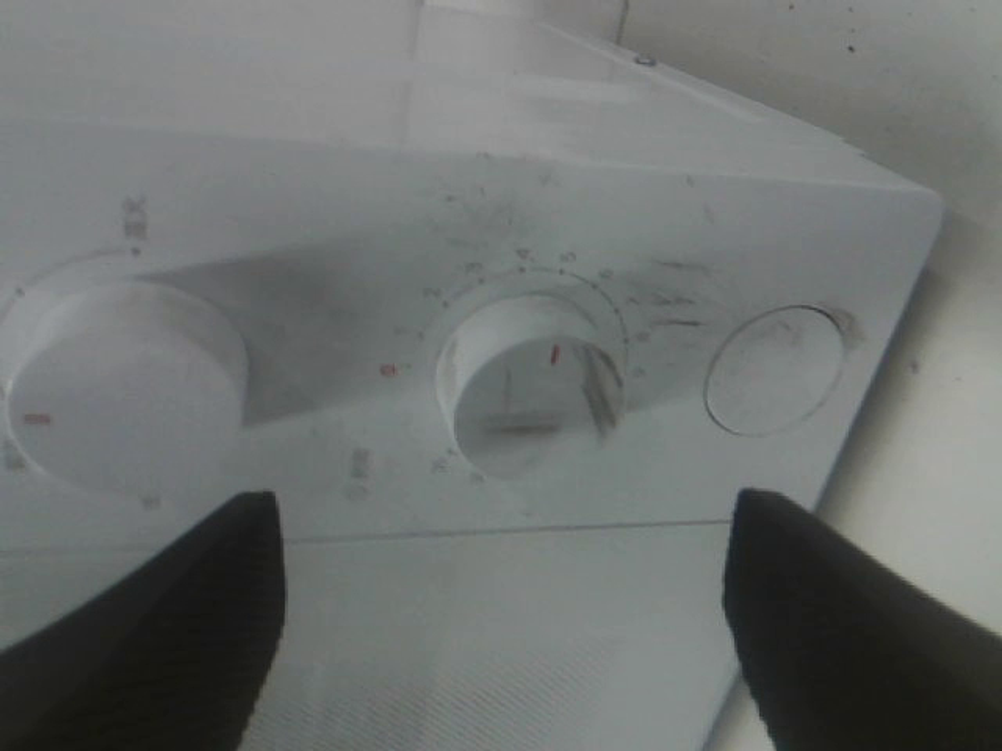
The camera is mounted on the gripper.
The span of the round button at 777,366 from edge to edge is 3.5 cm.
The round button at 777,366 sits 18.5 cm from the camera.
